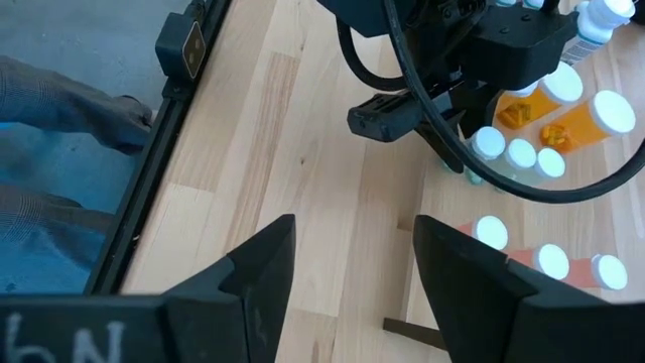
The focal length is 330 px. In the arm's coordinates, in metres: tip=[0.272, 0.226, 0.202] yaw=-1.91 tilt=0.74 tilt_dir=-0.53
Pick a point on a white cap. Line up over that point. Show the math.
White cap: at (612, 111)
Where the gripper would land: (290, 284)
Offset right in the image ≈ 0.290 m
Offset up in the image ≈ 0.153 m
Image right, in the arm's axes = (cos(yaw), sin(yaw)) = (cos(-1.91), sin(-1.91)) = (-0.333, -0.943)
Image up, in the arm's axes = (-sin(yaw), cos(yaw)) = (0.943, -0.333)
Move = offset right × image right + offset up × image up = 0.290 × (-0.333, -0.943) + 0.153 × (0.943, -0.333) = (0.048, -0.324) m
Goal = tip + move = (0.272, 0.226) + (0.048, -0.324) = (0.320, -0.098) m
Length of the move = √(0.048² + (-0.324)²) = 0.328 m
Lined up before moving (within 0.02 m)? 0.328 ≥ 0.02, so no
